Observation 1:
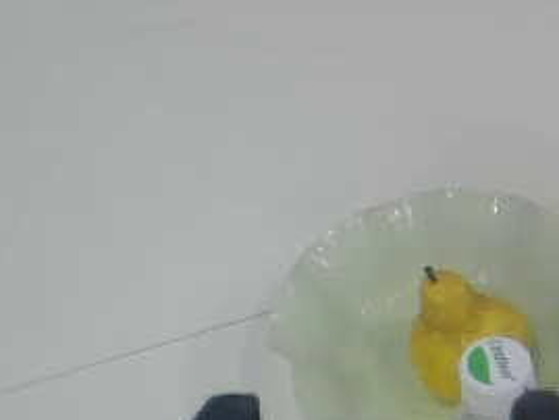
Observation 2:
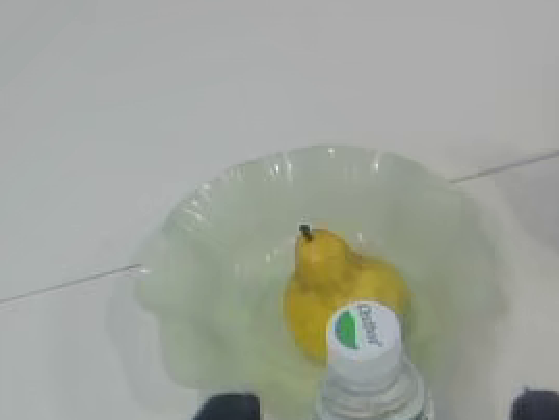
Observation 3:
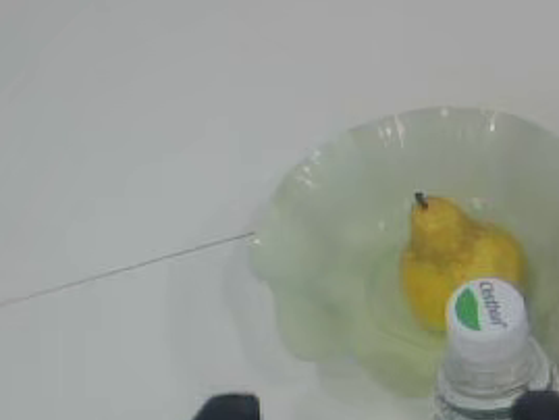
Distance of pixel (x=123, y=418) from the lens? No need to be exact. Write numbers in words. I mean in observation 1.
Sixty-nine centimetres.
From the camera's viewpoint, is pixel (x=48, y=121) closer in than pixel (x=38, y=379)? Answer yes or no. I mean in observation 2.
No.
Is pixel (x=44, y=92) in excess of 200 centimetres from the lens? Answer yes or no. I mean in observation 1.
No.
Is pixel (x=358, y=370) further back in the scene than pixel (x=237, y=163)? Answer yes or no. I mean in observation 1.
No.
